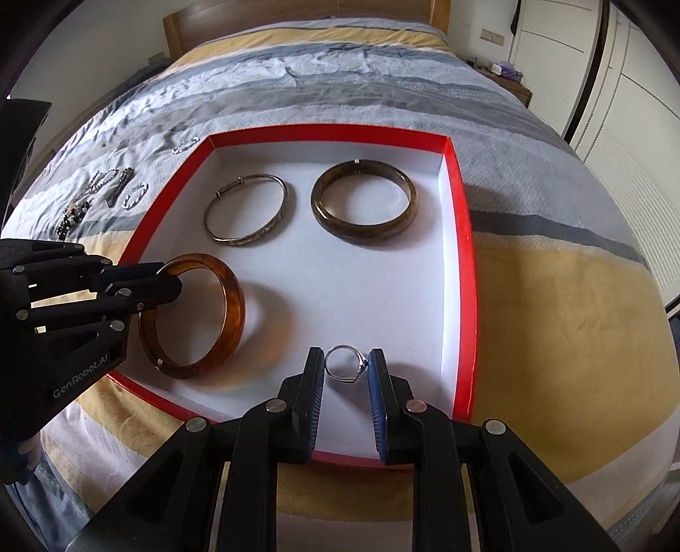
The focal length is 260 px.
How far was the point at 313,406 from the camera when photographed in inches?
3.20

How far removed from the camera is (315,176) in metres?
0.19

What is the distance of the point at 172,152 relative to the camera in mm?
246

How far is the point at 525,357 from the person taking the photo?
120 millimetres

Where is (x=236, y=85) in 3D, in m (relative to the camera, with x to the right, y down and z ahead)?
(-0.240, -0.445, 0.402)

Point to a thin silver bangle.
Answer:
(249, 208)

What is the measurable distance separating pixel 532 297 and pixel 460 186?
0.08 metres

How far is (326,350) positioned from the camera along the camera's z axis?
13.3cm

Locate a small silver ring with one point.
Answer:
[344, 366]

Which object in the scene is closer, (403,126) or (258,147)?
(258,147)

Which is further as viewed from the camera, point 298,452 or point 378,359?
point 378,359

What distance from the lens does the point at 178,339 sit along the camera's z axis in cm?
13.2

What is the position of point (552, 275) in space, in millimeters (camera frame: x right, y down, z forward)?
(145, -10, 143)

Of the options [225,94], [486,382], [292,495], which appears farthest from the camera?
[225,94]

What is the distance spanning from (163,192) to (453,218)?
204mm

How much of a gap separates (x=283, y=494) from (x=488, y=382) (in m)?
0.12

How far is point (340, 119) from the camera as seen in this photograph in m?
0.24

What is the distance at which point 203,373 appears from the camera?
0.12m

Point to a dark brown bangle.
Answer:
(364, 201)

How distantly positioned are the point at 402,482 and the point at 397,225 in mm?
146
